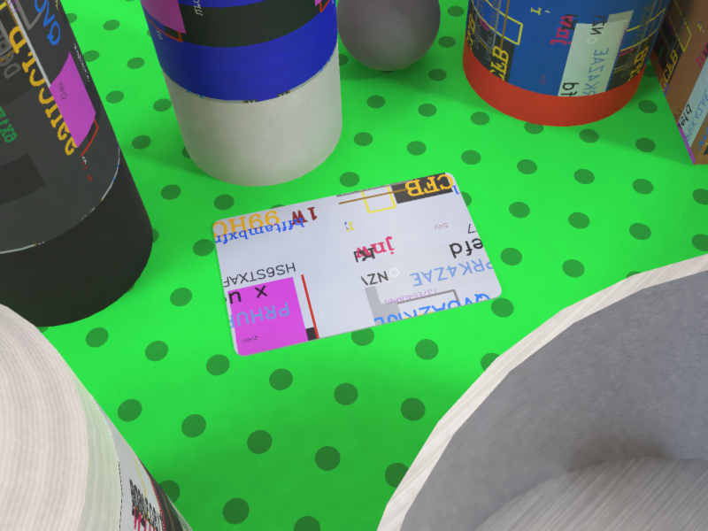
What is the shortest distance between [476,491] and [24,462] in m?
0.102

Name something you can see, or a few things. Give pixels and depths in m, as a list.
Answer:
- card [350, 263]: 0.248 m

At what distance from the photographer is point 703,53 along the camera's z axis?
0.837ft

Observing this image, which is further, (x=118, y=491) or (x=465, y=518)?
(x=465, y=518)

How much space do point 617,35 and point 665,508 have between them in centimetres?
14.8

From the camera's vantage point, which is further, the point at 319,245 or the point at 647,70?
the point at 647,70

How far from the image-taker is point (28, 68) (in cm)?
17.2

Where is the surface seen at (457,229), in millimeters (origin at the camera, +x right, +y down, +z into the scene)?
(35, -12, 254)

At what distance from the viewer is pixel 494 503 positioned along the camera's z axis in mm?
188

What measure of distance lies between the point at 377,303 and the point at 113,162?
0.090 metres

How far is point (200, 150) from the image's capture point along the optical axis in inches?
10.35

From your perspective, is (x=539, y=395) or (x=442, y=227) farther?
(x=442, y=227)

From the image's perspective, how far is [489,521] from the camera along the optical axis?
0.646ft

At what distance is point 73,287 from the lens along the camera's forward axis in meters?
0.226

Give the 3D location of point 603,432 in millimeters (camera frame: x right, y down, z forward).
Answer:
(61, 41, 185)

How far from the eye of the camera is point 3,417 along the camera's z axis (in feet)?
0.305

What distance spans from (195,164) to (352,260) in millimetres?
73

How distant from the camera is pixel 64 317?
236 millimetres
